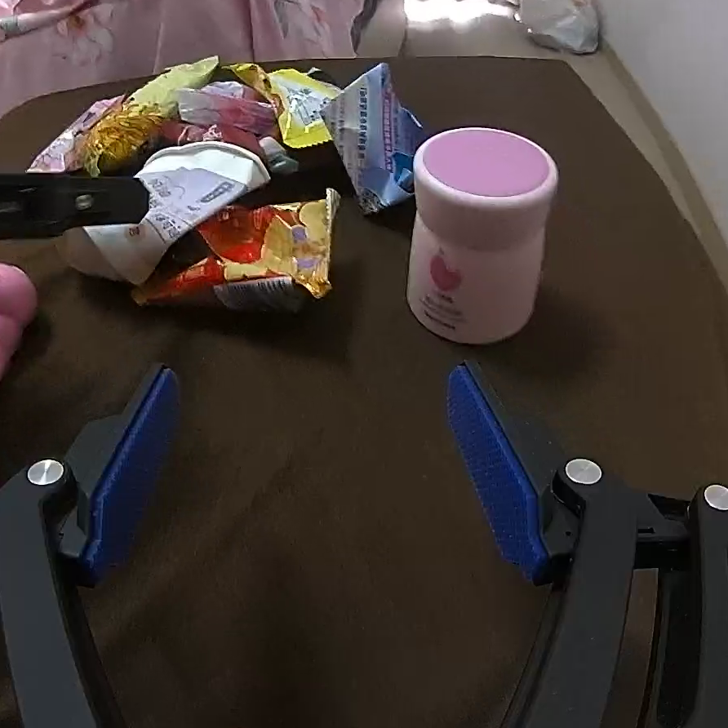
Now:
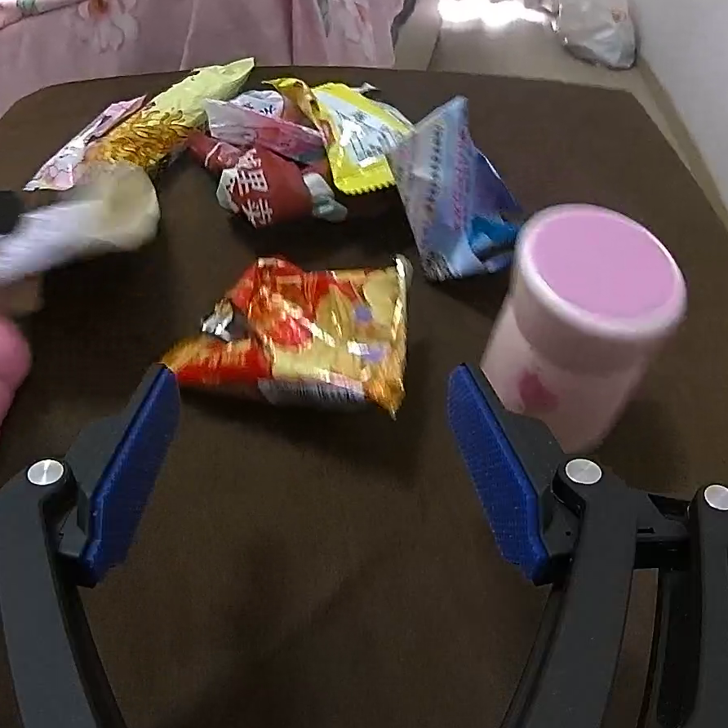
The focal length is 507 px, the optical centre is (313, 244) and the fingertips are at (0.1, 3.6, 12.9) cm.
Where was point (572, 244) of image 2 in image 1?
[462, 150]
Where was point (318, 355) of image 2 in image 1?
[263, 265]
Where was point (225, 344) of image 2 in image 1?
[189, 265]
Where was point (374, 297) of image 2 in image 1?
[308, 221]
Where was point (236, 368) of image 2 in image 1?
[197, 279]
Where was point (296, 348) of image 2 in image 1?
[247, 263]
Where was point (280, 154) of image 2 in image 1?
[240, 129]
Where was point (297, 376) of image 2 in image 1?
[242, 276]
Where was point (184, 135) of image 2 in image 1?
[159, 124]
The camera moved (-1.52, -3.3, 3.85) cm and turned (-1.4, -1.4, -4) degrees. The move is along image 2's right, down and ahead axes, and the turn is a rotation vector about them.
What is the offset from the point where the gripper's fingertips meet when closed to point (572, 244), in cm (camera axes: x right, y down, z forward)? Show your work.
Match in image 1: (462, 150)
Lens distortion: large, but it has little effect on this depth
Without the rotation = (462, 150) rotated by (1.4, 1.4, 4) degrees = (483, 148)
Parallax in y = 148 - 244 = -96 px
Pixels from centre = 148 - 244 = -96 px
Depth = (focal length * move down - pixels from centre * move ahead) / parallax = (507 * (-3.3) - (-96) * 3.85) / (-96) = (-1673.1 - (-369.6)) / (-96) = -1303.5 / (-96) = 13.6 cm
Right of the camera ~ 7.7 cm
Down from the camera ~ 0.0 cm
From the fingertips = (right, down, depth) - fingertips = (7.7, 0.0, 13.6) - (0.1, 3.6, 12.9) = (7.6, -3.6, 0.7) cm
Between the fingers? no
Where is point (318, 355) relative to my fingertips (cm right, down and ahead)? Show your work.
Match in image 1: (263, 265)
Lens distortion: small
Without the rotation = (263, 265) rotated by (1.4, 1.4, 4) degrees = (275, 249)
Parallax in y = 249 - 355 = -106 px
Pixels from centre = 249 - 244 = 5 px
Depth = (focal length * move down - pixels from centre * move ahead) / parallax = (507 * (-3.3) - 5 * 3.85) / (-106) = (-1673.1 - 19.25) / (-106) = -1692.35 / (-106) = 16.0 cm
Right of the camera = (x - centre x) * depth / focal length = (318 - 313) * 16.0 / 507 = 0.2 cm
Down from the camera = (y - centre y) * depth / focal length = (355 - 244) * 16.0 / 507 = 3.5 cm
From the fingertips = (right, down, depth) - fingertips = (0.2, 3.5, 16.0) - (0.1, 3.6, 12.9) = (0.1, -0.1, 3.1) cm
Between the fingers? no
